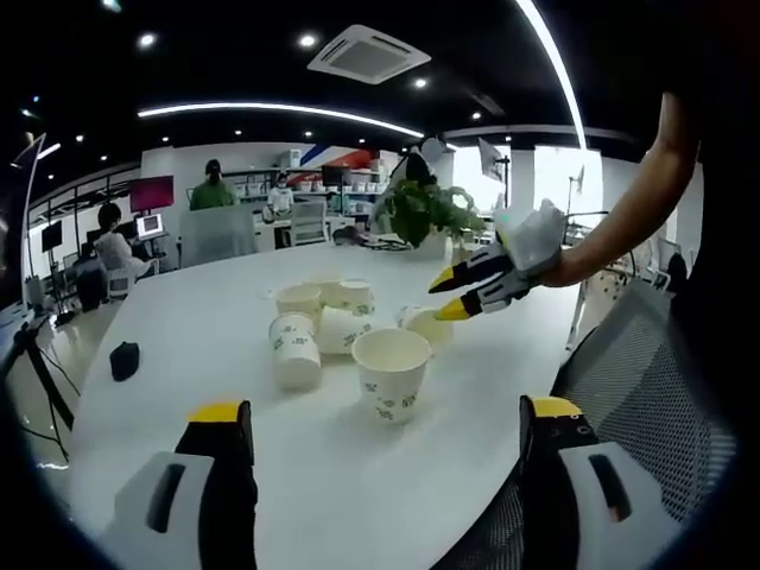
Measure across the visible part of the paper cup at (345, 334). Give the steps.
Actual size ≈ 5.4 cm
Edges: (341, 353), (351, 314)
Size in pixels = sqrt((351 - 341)^2 + (353 - 314)^2) = 40 px
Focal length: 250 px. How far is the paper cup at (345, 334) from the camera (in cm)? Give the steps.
Depth = focal length * actual size / size in pixels = 250 * 5.4 / 40 = 33.8 cm
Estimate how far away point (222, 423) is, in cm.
7.1
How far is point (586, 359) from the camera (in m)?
0.258
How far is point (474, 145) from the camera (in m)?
5.110
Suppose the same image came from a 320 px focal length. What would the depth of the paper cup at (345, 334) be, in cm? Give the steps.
Depth = focal length * actual size / size in pixels = 320 * 5.4 / 40 = 43.2 cm
